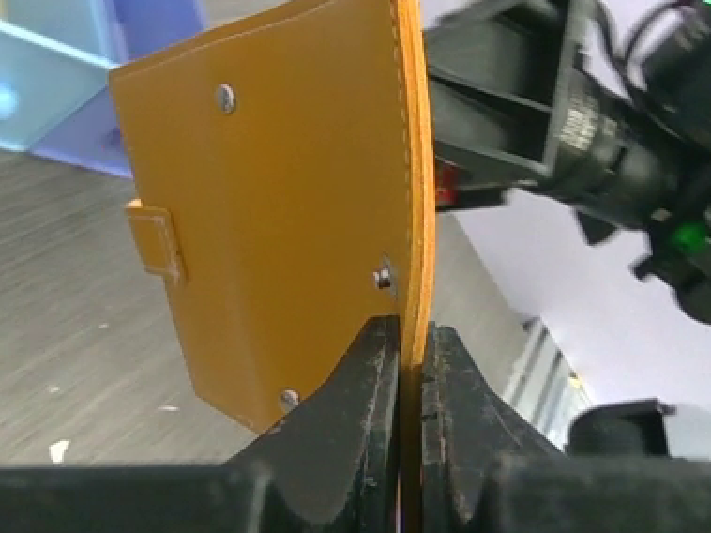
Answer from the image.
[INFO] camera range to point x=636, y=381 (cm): 82.8
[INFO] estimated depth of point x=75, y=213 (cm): 41.7
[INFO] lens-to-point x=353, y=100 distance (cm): 13.3
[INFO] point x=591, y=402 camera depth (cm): 85.8
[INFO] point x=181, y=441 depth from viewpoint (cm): 40.6
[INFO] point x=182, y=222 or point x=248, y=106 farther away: point x=182, y=222
